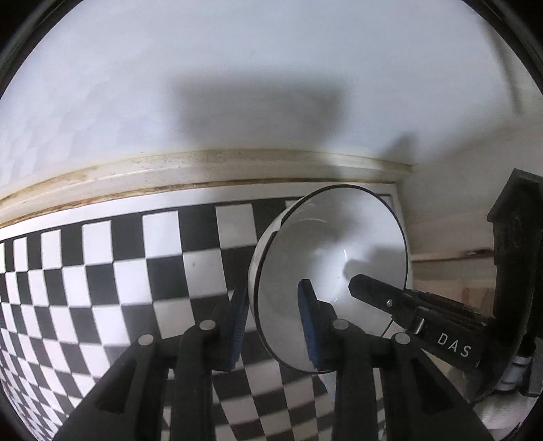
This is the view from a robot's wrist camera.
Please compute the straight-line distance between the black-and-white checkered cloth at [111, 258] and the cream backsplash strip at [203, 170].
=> roughly 13.4 cm
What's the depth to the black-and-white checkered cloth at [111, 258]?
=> The black-and-white checkered cloth at [111, 258] sits about 16.8 cm away.
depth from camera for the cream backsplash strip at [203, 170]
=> Maybe 18.1 cm.
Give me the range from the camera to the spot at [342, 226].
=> Estimated at 14.8 cm.
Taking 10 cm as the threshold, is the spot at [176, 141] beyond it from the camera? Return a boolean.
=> true
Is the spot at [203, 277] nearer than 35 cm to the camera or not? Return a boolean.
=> true
